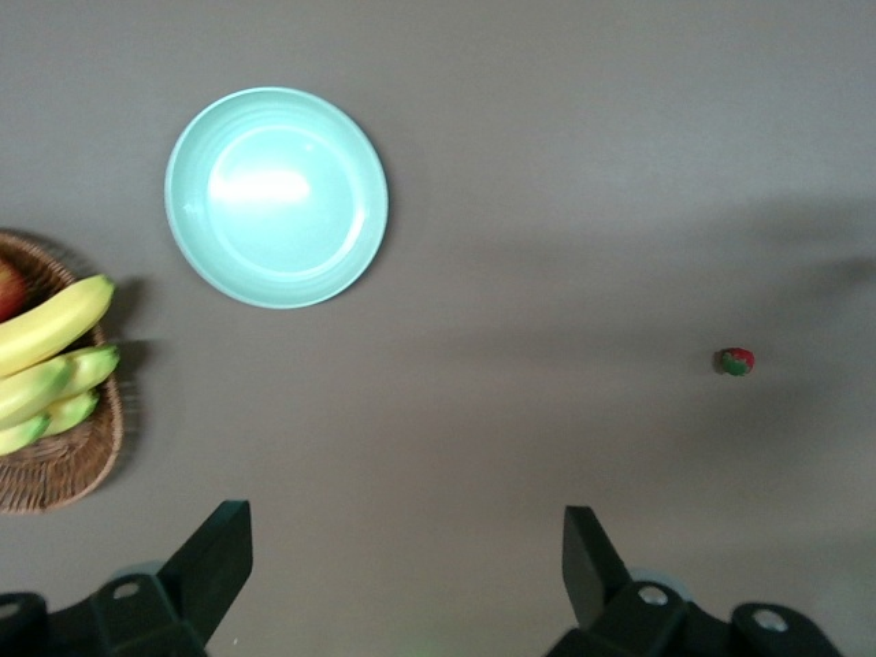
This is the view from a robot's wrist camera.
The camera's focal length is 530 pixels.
What's the plate's width (meters)? Leave out the unit. Answer: 0.201
what is distance of the strawberry to the camera
In meters, please. Leave out the unit. Answer: 0.580
